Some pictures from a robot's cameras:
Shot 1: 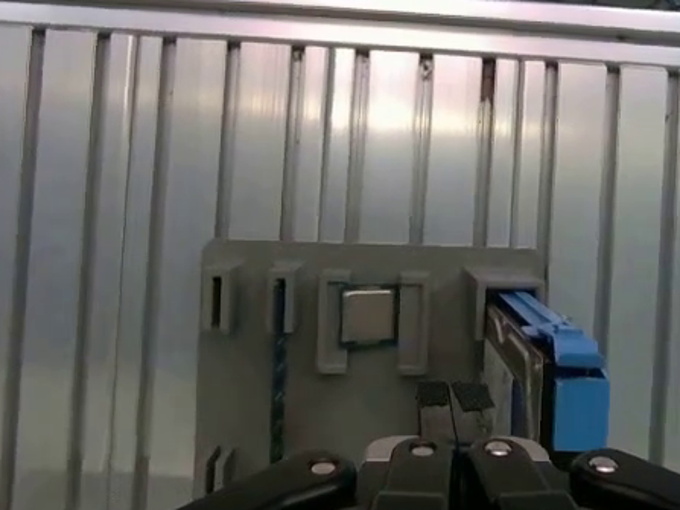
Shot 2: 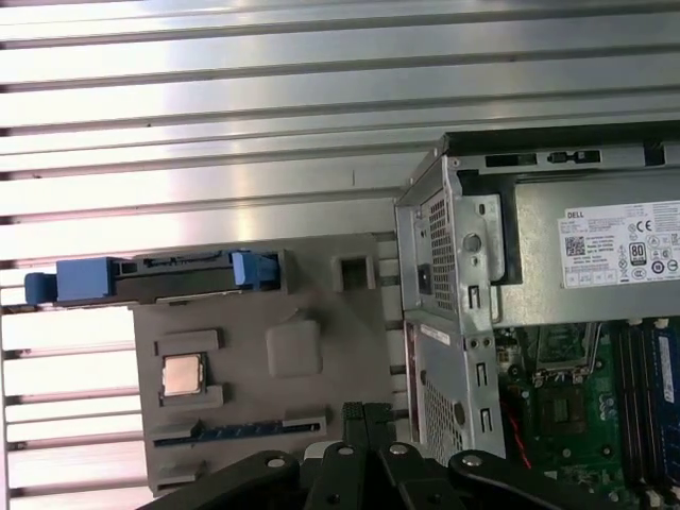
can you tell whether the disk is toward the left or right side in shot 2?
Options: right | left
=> left
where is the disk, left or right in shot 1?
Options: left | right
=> right
